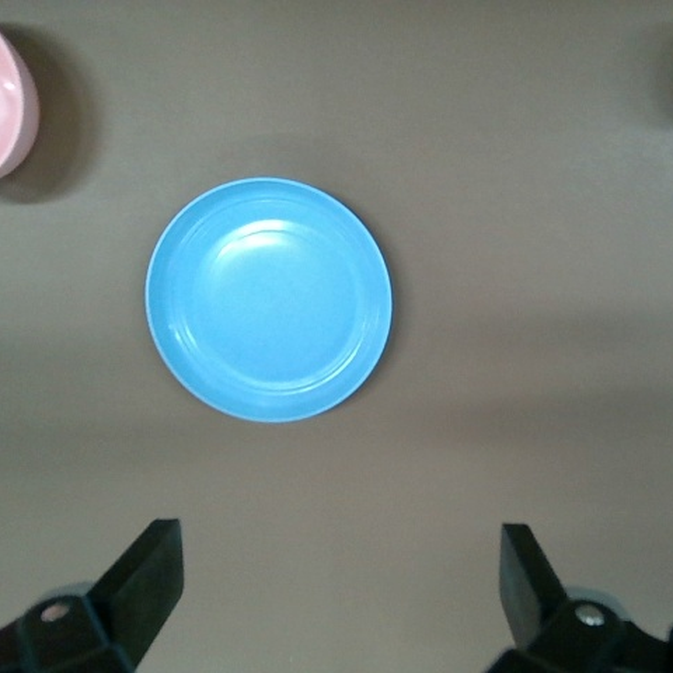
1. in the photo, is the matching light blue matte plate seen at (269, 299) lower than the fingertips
no
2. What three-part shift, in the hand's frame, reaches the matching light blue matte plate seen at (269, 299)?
8.1 cm left, 5.8 cm up and 30.2 cm forward
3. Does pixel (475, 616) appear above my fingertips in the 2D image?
no
